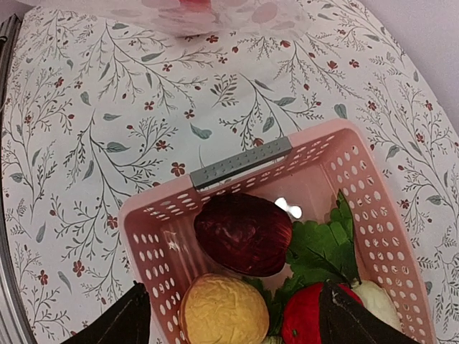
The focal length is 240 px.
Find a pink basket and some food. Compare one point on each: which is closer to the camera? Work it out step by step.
Pink basket: pixel (327, 159), depth ≈ 24.7 cm
Food: pixel (242, 229), depth ≈ 18.1 cm
Depths: 18.1 < 24.7
Closer to the camera: food
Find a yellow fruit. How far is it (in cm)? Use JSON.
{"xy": [224, 311], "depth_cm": 15.6}
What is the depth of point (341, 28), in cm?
33.2
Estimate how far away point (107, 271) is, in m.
0.23
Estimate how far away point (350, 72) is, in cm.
30.4
